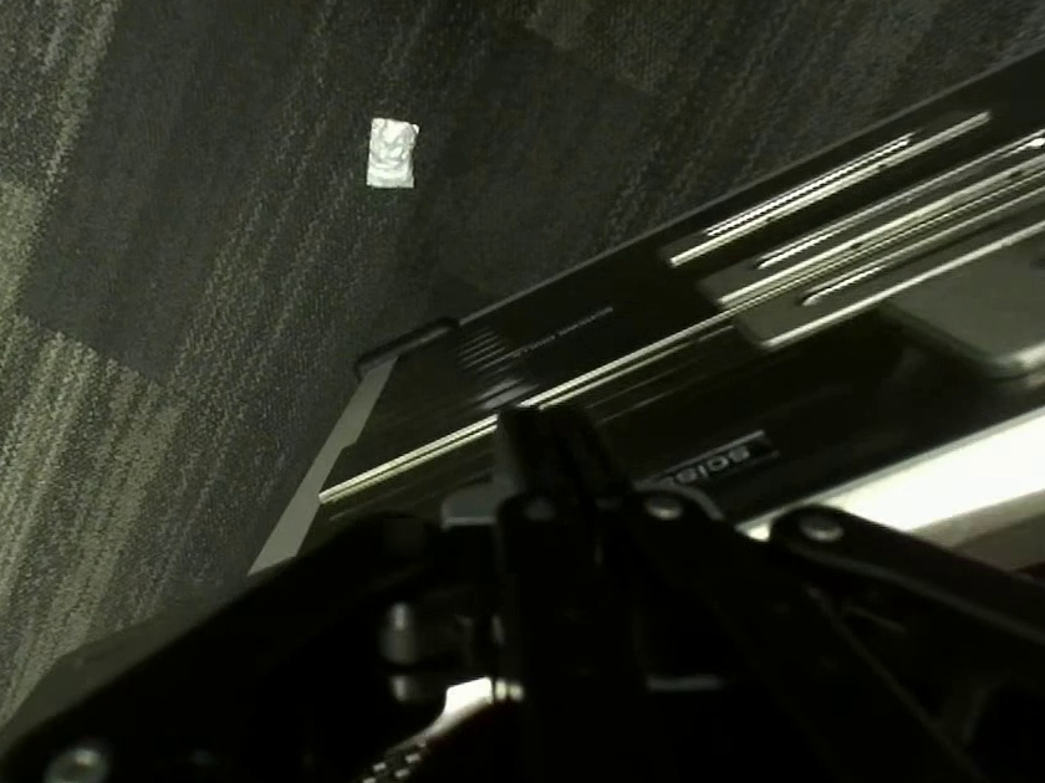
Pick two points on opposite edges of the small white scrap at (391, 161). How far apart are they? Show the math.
Actual size ≈ 6.3 cm
Edge pixels: (389, 187), (395, 120)
Apparent size = √((395 − 389)² + (187 − 120)²) = 67 px
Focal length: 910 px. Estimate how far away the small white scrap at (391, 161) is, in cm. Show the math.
Depth = focal length × actual size ÷ apparent size = 910 × 6.3 ÷ 67 = 85.6 cm
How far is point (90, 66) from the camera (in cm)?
89.6
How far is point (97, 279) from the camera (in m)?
0.977
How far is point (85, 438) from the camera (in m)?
1.051
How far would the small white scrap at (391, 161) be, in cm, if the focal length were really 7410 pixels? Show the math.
Depth = focal length × actual size ÷ apparent size = 7410 × 6.3 ÷ 67 = 696.8 cm
